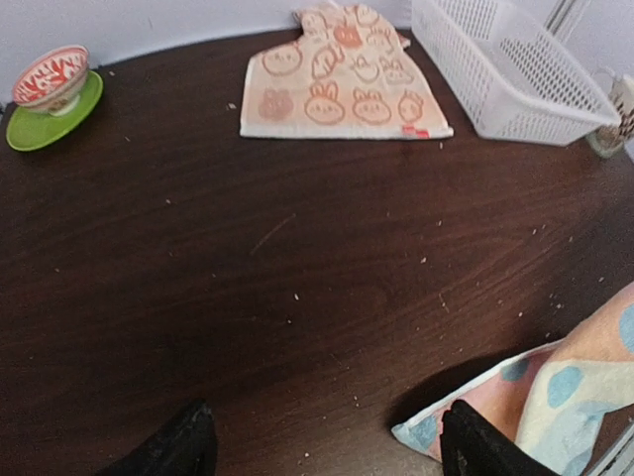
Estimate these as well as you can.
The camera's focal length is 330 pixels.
Which way is the towel at 344,81, left or right of the gripper jaws?
Answer: right
Looking down the gripper's axis, how far ahead of the tips is the towel at 344,81 in centimeters?
Answer: 36.9
